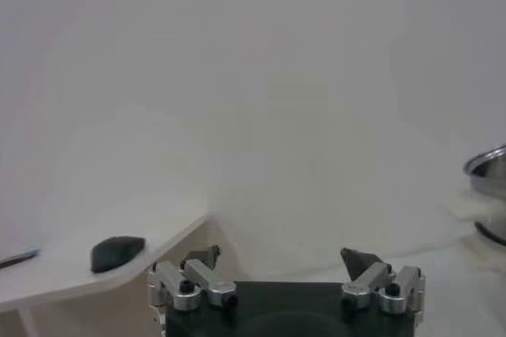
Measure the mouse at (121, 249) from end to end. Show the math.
Actual size ≈ 8.6 cm
Opposite edges: (91, 260), (145, 242)
Size in the image = √((145 - 91)² + (260 - 242)²) = 57 px
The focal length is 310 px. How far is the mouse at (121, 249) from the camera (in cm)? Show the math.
Depth = focal length × actual size / size in the image = 310 × 8.6 / 57 = 46.8 cm
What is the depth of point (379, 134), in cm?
64.9
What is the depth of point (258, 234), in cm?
73.7
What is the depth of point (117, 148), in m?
0.755
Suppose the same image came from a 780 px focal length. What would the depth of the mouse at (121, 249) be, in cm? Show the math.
Depth = focal length × actual size / size in the image = 780 × 8.6 / 57 = 117.7 cm
